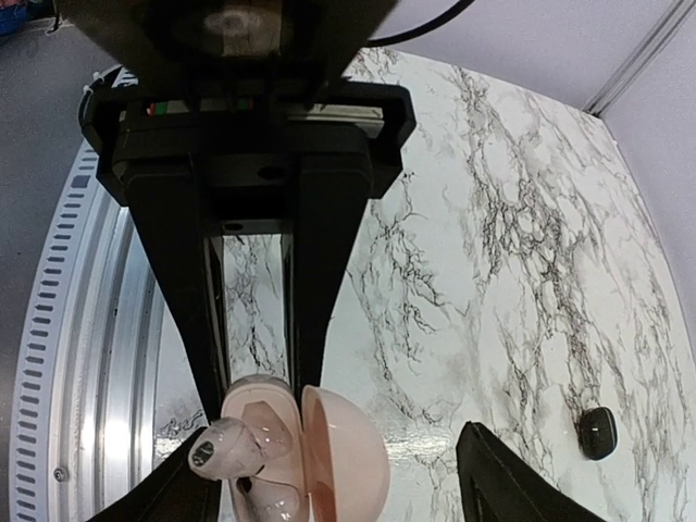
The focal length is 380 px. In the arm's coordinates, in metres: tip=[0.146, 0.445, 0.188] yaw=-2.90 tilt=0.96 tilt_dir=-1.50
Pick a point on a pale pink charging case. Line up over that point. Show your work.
Pale pink charging case: pixel (337, 464)
Spot straight below the gripper: (343, 448)
Error right in the image ≈ -0.007 m
Error up in the image ≈ -0.002 m
Image right, in the arm's axes = (cos(yaw), sin(yaw)) = (cos(-2.90), sin(-2.90)) = (-0.971, -0.239)
Image up, in the arm's axes = (-sin(yaw), cos(yaw)) = (0.239, -0.971)
Move = error right · image right + error up · image up = -0.007 · (-0.971, -0.239) + (-0.002) · (0.239, -0.971) = (0.006, 0.004) m
New position = tip + move = (0.146, 0.445) + (0.006, 0.004) = (0.152, 0.449) m
Distance to move = √(0.006² + 0.004²) = 0.007 m
Lined up to begin with (within 0.02 m)? 0.007 < 0.02, so yes
